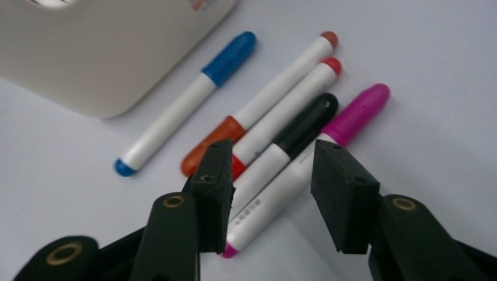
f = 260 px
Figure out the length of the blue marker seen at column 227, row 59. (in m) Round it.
The real-world length of the blue marker seen at column 227, row 59 comes to approximately 0.13 m.
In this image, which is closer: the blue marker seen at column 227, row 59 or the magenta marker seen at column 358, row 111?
Of the blue marker seen at column 227, row 59 and the magenta marker seen at column 358, row 111, nearest the camera position is the magenta marker.
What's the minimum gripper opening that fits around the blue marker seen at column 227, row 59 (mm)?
From the image, the width of the blue marker seen at column 227, row 59 is estimated at 14 mm.
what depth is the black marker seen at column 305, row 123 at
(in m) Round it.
Looking through the camera, the black marker seen at column 305, row 123 is about 0.15 m away.
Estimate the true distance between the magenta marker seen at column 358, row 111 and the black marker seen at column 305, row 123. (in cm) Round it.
The segment joining the magenta marker seen at column 358, row 111 and the black marker seen at column 305, row 123 has a length of 3 cm.
